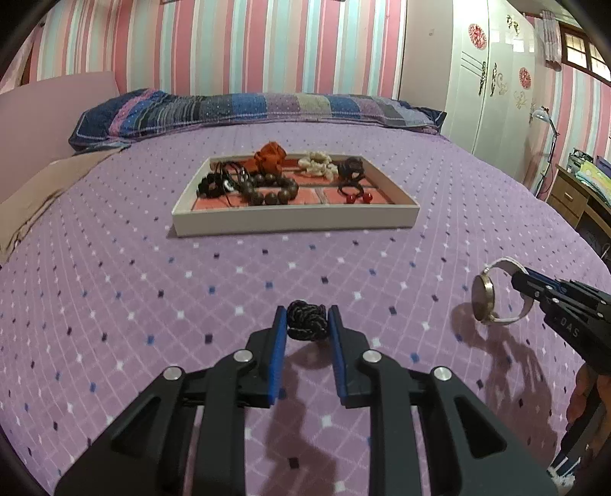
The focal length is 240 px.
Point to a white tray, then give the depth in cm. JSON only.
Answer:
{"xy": [294, 223], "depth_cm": 28.6}

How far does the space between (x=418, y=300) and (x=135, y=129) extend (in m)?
1.306

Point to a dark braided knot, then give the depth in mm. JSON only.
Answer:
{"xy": [307, 319], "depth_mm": 116}

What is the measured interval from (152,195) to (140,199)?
26mm

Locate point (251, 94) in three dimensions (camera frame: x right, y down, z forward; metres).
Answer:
(-0.290, -0.831, 1.035)

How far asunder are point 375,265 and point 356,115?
1.129 m

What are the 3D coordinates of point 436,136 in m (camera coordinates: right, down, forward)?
(0.831, -0.726, 1.203)

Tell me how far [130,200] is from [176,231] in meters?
0.201

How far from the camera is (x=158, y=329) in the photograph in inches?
6.45

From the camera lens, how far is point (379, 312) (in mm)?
200

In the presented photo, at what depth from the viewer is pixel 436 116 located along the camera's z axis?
3.954ft

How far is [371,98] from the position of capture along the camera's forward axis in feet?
4.262

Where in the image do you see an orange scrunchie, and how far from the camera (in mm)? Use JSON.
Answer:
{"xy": [269, 155], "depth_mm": 391}

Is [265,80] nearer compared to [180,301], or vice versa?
[180,301]

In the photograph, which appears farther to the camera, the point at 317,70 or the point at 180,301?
the point at 317,70

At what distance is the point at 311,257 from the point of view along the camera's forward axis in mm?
255

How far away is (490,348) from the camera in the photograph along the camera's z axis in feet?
0.533

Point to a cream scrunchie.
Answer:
[317, 163]

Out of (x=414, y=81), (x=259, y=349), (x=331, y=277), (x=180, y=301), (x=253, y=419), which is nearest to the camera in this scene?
(x=259, y=349)

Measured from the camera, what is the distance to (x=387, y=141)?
81.7cm

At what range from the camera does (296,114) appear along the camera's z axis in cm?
100.7
